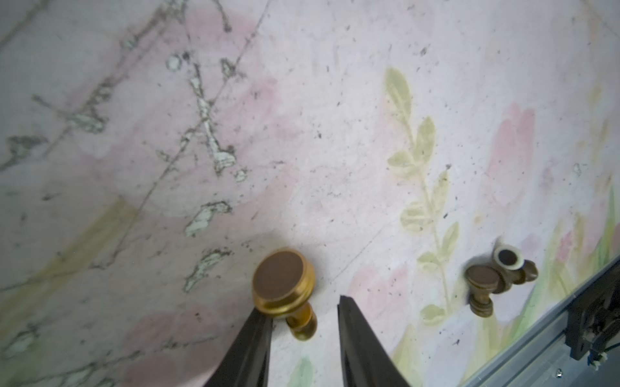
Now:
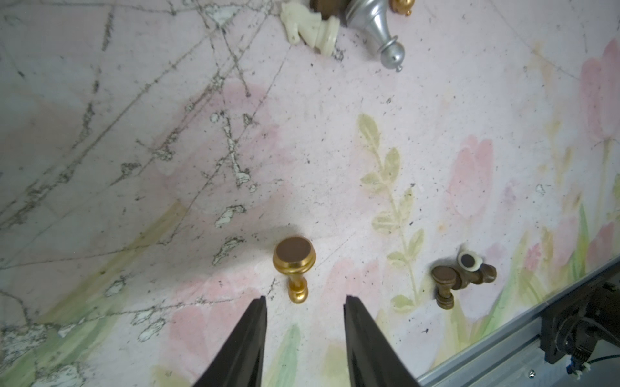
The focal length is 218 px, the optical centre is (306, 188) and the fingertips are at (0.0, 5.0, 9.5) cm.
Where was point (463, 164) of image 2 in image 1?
[503, 140]
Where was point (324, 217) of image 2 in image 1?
[341, 214]
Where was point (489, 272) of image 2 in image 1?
[531, 269]
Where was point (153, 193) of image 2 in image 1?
[74, 187]
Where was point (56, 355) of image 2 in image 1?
out of view
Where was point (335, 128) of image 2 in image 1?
[355, 87]
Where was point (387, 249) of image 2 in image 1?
[417, 249]
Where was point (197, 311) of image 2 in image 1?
[164, 360]
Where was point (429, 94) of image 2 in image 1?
[471, 45]
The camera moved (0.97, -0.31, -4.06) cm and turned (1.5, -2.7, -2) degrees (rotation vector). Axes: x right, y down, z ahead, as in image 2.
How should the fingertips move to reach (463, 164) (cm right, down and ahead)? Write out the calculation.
In image 1: (503, 140)
Lens distortion: small
Without the rotation = (503, 140) rotated by (-1.5, 2.7, 2) degrees = (523, 151)
Shift in x = 523 − 463 = 60 px
Pixels from centre = 523 − 306 = 217 px
Depth = (focal length × move right − pixels from centre × move ahead) / shift = (218 × 0.97 − 217 × (-4.06)) / 60 = (211.46 − (-881.02)) / 60 = 1092.48 / 60 = 18.2 cm
Right of the camera = (x − centre x) × depth / focal length = (463 − 306) × 18.2 / 218 = 13.1 cm
Down from the camera = (y − centre y) × depth / focal length = (164 − 188) × 18.2 / 218 = -2.0 cm
From the fingertips = (right, down, depth) − fingertips = (13.1, -2.0, 18.2) − (0.0, 5.0, 9.5) = (13.1, -7.0, 8.7) cm
If I closed now, would that point be between the fingertips? no
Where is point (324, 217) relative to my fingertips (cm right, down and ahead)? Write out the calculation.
In image 1: (341, 214)
Lens distortion: small
Without the rotation = (341, 214) rotated by (-1.5, 2.7, 2) degrees = (351, 221)
Shift in x = 351 − 324 = 27 px
Pixels from centre = 351 − 306 = 45 px
Depth = (focal length × move right − pixels from centre × move ahead) / shift = (218 × 0.97 − 45 × (-4.06)) / 27 = (211.46 − (-182.7)) / 27 = 394.16 / 27 = 14.6 cm
Right of the camera = (x − centre x) × depth / focal length = (324 − 306) × 14.6 / 218 = 1.2 cm
Down from the camera = (y − centre y) × depth / focal length = (217 − 188) × 14.6 / 218 = 1.9 cm
From the fingertips = (right, down, depth) − fingertips = (1.2, 1.9, 14.6) − (0.0, 5.0, 9.5) = (1.2, -3.1, 5.1) cm
If I closed now, would that point be between the fingertips? no
